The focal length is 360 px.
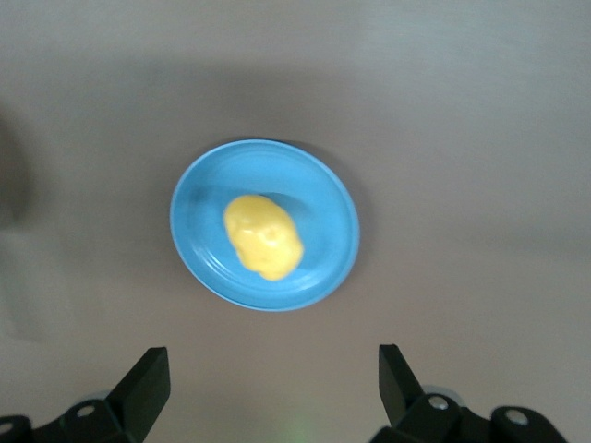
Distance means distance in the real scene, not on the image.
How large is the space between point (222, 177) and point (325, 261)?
0.142 metres

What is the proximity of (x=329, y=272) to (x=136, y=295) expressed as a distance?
26.0cm

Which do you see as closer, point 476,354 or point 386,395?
point 386,395

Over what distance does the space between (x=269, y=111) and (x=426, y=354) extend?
0.341 m

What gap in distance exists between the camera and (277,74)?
32.8 cm

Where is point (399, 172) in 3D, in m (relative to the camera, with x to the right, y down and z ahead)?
(0.099, -0.050, 0.349)

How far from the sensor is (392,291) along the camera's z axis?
1.334 feet

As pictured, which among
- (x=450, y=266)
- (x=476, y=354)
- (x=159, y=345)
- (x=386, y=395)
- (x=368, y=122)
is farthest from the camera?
(x=159, y=345)

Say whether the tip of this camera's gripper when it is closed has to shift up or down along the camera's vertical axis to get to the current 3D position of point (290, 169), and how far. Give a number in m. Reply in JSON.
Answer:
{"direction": "up", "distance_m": 0.113}

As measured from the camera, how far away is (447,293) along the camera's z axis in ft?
1.306

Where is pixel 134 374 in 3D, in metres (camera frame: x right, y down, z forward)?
(-0.058, 0.053, 0.125)

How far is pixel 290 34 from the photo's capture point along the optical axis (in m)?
0.313

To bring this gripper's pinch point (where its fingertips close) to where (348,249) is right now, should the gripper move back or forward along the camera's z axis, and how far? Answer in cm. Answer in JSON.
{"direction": "forward", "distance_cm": 20.8}

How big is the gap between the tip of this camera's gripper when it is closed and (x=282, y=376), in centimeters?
35.7

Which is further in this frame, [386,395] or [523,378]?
[523,378]

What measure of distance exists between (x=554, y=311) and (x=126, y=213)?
494 mm

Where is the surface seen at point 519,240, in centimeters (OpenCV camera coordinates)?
(22.5, 1.8, 36.0)

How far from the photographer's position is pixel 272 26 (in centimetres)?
31.2

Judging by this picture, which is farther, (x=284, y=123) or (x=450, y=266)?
(x=450, y=266)

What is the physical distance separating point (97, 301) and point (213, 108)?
31.7cm

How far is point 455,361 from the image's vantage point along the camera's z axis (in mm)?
435

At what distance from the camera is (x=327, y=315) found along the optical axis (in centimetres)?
43.4

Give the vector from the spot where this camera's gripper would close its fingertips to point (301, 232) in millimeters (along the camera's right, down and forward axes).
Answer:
(15, -50, 221)

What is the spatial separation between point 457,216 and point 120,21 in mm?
373

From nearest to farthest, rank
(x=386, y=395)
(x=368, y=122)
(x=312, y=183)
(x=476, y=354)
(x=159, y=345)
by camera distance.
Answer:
(x=386, y=395), (x=368, y=122), (x=312, y=183), (x=476, y=354), (x=159, y=345)

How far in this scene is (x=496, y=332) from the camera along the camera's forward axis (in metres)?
0.410

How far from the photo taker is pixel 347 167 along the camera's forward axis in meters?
0.355
